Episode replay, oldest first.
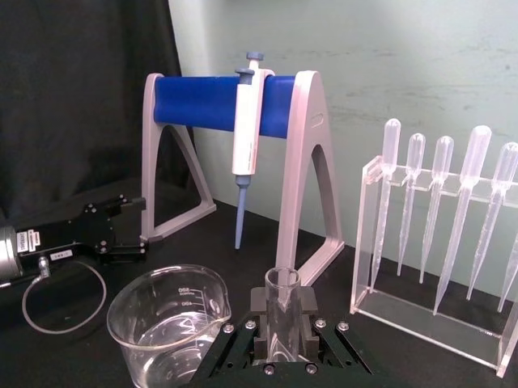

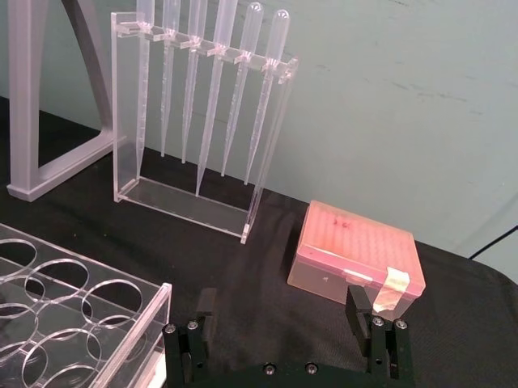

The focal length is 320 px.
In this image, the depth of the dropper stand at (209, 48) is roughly 26.8 centimeters.
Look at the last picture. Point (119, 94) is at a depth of 29.3 centimeters.
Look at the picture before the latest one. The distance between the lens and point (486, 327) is 36.0 centimeters.
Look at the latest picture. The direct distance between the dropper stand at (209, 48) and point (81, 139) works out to 28.8 centimeters.
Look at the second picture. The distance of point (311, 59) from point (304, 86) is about 5.5 centimeters.
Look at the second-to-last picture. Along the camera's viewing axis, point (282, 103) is 36.0 centimeters out.
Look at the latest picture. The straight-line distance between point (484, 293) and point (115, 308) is 40.1 centimeters.
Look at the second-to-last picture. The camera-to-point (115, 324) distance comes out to 24.7 centimeters.
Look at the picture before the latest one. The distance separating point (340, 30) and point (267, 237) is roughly 47.8 centimeters.
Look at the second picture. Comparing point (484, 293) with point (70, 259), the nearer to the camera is point (70, 259).
